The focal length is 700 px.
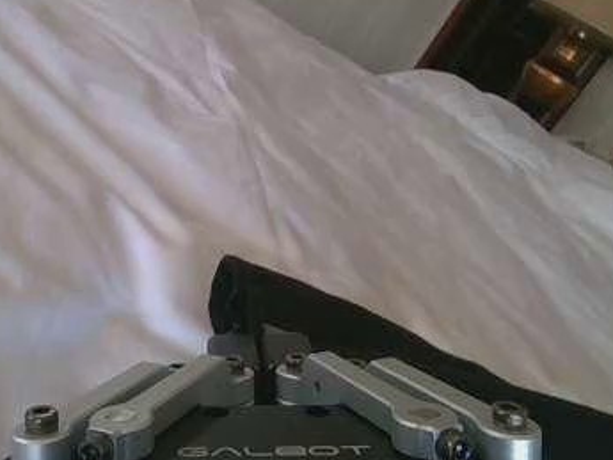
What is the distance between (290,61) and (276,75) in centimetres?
14.2

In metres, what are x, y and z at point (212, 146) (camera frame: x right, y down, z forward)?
(-0.068, -0.061, 0.502)

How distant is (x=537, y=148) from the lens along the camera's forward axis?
1578 millimetres

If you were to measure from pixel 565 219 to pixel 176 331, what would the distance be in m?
1.004

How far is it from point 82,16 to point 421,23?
11.113 feet

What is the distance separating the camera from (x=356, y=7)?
11.988ft

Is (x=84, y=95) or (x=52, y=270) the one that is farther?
(x=84, y=95)

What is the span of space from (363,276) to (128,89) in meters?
0.223

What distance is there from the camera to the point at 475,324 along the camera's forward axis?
1.816ft

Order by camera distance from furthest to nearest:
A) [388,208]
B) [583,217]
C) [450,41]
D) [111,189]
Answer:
[450,41] → [583,217] → [388,208] → [111,189]

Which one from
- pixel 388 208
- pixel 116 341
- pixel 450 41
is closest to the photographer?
pixel 116 341

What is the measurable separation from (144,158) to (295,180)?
13.3 centimetres

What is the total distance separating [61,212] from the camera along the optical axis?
12.33 inches

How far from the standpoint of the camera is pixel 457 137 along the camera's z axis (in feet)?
4.268

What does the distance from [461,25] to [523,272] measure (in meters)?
3.253

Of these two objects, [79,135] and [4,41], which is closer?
[79,135]

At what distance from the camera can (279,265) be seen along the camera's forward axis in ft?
1.369

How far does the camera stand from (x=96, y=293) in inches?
11.14

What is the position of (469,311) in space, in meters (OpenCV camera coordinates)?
(0.124, 0.062, 0.568)

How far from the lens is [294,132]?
2.299ft

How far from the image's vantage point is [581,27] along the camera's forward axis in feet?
8.296

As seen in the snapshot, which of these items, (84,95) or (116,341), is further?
(84,95)

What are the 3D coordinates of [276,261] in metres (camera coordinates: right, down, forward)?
(-0.019, 0.019, 0.417)
